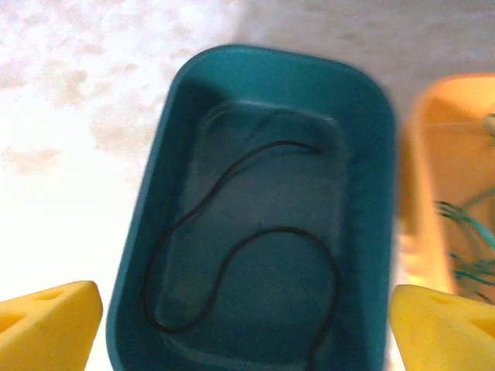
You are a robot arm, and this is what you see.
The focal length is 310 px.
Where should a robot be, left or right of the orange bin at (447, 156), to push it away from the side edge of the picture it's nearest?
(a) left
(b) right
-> (b)
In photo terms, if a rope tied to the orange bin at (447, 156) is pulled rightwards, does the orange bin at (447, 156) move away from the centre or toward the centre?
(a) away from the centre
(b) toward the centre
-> (a)
